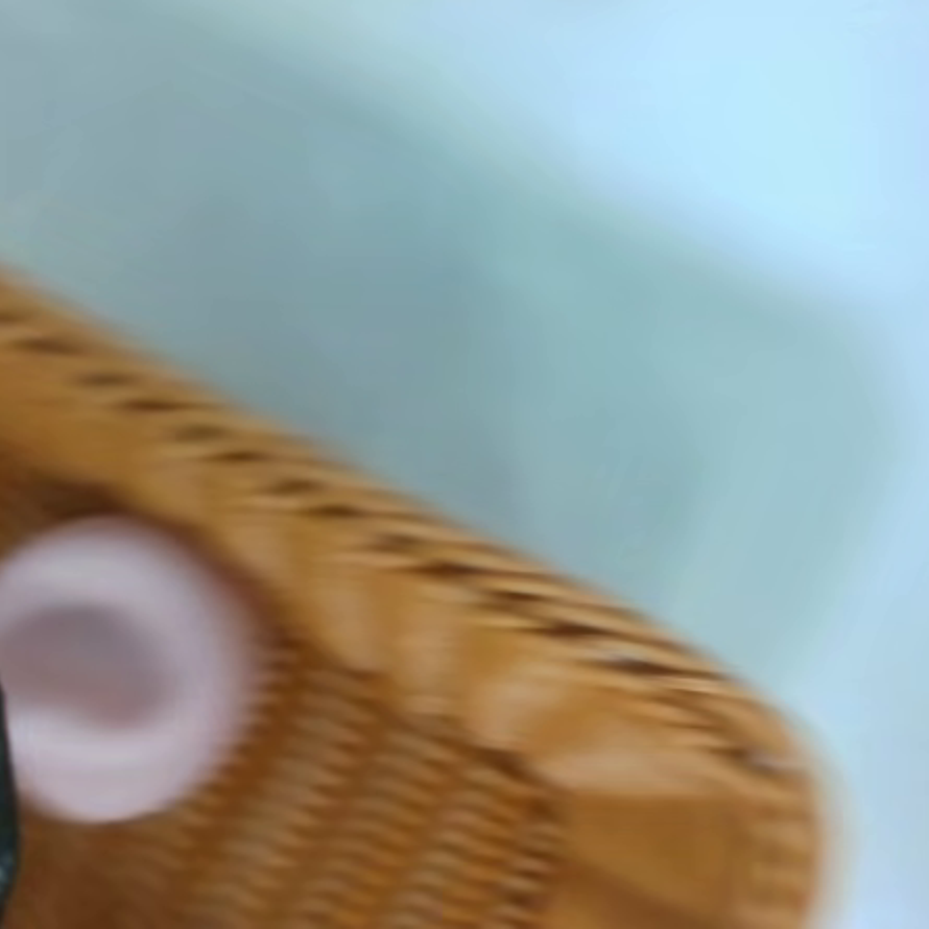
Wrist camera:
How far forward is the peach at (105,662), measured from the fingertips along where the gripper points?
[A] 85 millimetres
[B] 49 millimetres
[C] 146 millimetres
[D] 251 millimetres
[C]
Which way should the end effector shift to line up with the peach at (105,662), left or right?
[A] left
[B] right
[A]
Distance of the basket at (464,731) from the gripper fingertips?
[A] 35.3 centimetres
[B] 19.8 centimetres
[B]
